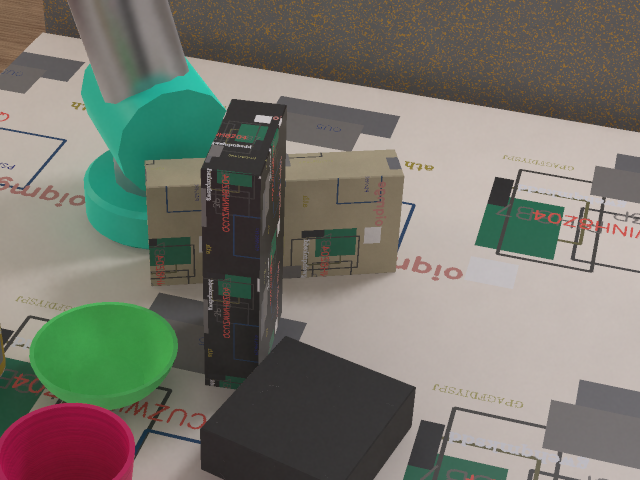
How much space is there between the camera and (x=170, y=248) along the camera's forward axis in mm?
943

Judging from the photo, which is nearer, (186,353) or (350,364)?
(350,364)

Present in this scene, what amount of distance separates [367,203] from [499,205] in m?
0.17

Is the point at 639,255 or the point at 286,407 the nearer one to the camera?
the point at 286,407

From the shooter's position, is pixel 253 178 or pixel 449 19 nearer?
pixel 253 178

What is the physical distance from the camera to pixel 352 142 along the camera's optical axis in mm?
1140

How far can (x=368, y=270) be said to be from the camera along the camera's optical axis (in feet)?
3.22

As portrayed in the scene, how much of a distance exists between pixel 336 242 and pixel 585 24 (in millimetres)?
361

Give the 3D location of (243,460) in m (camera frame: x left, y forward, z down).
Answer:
(0.047, 0.785, 0.135)

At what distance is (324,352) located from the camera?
85.2 cm

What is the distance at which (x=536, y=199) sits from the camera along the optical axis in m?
1.08

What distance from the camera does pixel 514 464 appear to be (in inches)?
32.52

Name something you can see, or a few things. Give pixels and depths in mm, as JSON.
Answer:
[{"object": "box", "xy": [319, 215], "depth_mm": 944}]

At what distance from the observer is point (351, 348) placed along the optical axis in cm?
91.3

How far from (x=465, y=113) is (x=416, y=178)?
125 mm

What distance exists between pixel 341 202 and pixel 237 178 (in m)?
0.18

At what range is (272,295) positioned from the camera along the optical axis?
0.88m

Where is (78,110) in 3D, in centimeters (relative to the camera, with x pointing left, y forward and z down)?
(22.1, 116.7, -11.8)
